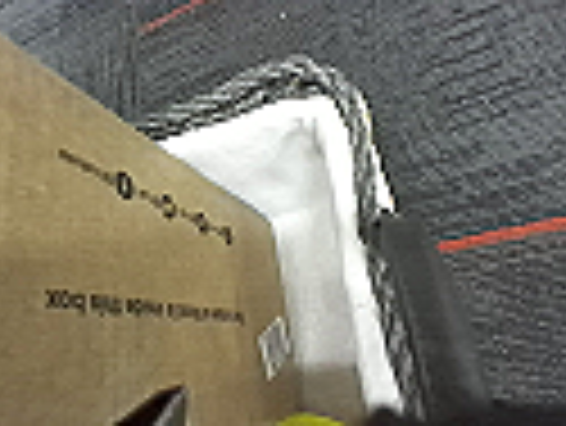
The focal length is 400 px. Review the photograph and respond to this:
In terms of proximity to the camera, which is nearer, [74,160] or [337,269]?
[74,160]

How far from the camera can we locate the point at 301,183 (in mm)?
291

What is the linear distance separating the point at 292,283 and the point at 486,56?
0.768ft

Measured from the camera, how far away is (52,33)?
1.776ft

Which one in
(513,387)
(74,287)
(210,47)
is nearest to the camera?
(74,287)

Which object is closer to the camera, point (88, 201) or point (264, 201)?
point (88, 201)

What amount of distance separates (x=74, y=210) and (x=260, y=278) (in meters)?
0.16

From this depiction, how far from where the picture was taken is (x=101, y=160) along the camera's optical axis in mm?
156

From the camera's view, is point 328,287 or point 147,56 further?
point 147,56

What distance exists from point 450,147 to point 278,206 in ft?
0.46

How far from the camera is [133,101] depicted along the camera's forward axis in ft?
1.48

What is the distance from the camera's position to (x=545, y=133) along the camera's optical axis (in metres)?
0.29

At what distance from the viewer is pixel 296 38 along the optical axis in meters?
0.39

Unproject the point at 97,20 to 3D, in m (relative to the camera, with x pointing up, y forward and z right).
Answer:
(0.256, 0.510, -0.246)

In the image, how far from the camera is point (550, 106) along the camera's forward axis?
29.6 centimetres

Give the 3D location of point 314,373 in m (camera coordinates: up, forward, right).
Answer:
(-0.122, 0.299, 0.024)

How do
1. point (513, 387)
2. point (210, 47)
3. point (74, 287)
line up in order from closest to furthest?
point (74, 287), point (513, 387), point (210, 47)

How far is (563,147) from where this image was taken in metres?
0.29

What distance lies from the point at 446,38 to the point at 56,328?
34.8cm

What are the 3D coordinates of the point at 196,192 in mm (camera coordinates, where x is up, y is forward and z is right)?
(12, 223, -49)

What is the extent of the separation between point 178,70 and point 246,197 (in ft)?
0.73

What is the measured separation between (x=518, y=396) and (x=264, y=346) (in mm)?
165

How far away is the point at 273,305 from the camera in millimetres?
288
